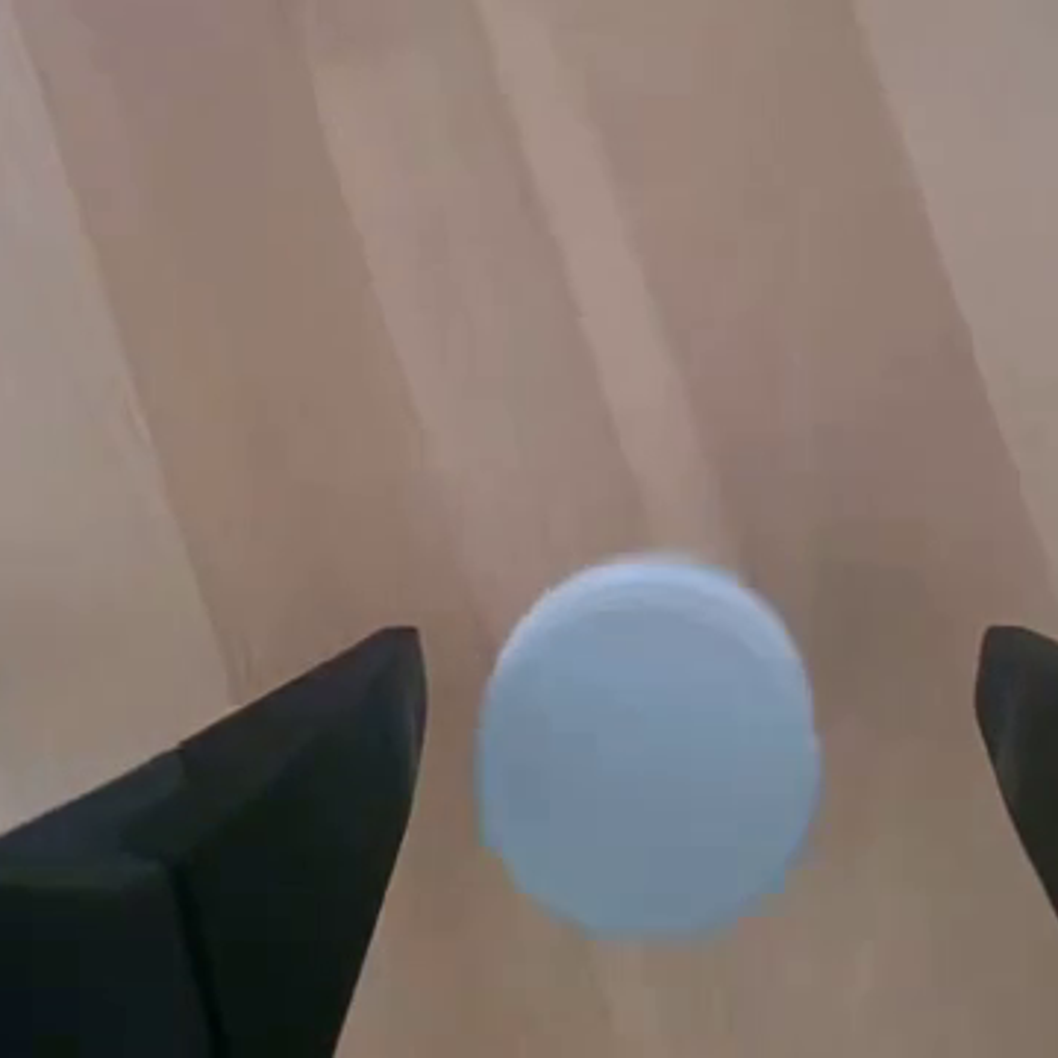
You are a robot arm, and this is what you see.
(1) Tell me the width of the upright white pill bottle in the real world.
[A] 3 cm
[B] 5 cm
Solution: A
